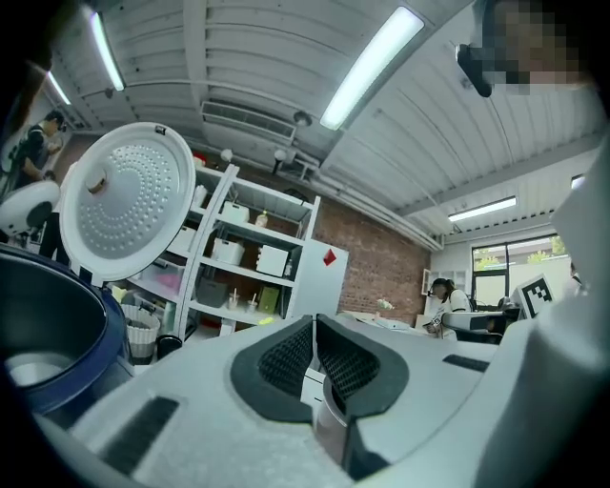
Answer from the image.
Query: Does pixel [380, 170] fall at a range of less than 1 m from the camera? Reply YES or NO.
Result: NO.
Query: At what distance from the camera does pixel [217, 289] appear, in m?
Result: 1.11 m.
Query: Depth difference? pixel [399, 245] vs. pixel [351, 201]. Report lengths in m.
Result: 0.65 m.
